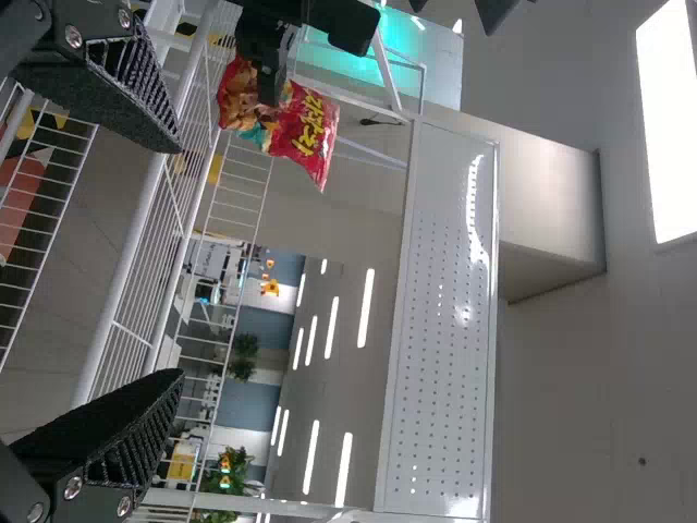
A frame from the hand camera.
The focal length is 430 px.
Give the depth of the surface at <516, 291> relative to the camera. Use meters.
I'd say 2.597m.
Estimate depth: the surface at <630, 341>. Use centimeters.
About 188.9cm from the camera.
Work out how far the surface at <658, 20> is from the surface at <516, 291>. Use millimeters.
roughly 1550mm
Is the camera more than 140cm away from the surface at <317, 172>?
nope
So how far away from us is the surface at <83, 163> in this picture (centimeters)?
Roughly 62.7cm.
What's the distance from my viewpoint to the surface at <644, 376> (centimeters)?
It's roughly 178.7cm from the lens.
